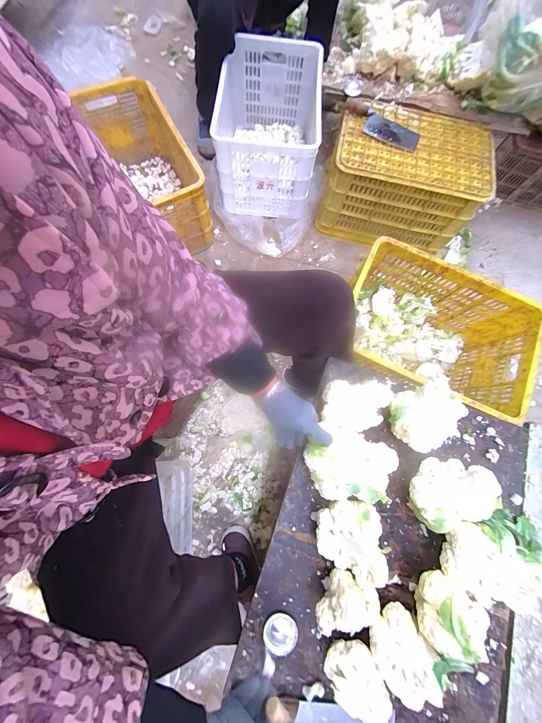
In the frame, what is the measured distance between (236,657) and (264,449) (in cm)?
46.1

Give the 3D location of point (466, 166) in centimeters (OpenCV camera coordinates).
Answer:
(64.6, -64.6, 84.6)

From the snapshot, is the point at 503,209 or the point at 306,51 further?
the point at 503,209

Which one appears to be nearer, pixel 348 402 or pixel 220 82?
pixel 348 402

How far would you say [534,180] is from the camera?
3.593ft

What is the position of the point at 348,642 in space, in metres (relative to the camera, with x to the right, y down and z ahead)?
(0.146, 0.531, 0.486)

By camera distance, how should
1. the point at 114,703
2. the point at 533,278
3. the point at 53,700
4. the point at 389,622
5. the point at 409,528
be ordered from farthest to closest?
1. the point at 533,278
2. the point at 409,528
3. the point at 389,622
4. the point at 114,703
5. the point at 53,700

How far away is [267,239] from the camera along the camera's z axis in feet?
3.38

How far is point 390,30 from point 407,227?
630mm

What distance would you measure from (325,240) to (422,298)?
1.514 ft

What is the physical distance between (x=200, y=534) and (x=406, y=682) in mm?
584

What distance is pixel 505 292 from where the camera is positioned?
0.73 metres

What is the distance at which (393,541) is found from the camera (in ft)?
1.83

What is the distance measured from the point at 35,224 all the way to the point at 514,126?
148.9cm

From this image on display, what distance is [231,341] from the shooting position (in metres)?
0.37

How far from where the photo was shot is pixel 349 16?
3.077 ft

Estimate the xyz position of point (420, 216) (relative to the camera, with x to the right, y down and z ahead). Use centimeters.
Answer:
(53.8, -52.1, 91.9)

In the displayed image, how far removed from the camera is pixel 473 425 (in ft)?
2.07

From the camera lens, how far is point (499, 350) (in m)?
0.82

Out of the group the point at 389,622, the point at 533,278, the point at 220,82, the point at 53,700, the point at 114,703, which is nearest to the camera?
the point at 53,700

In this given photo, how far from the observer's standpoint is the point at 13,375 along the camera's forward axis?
138mm

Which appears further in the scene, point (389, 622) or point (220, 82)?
point (220, 82)

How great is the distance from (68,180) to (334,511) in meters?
0.57
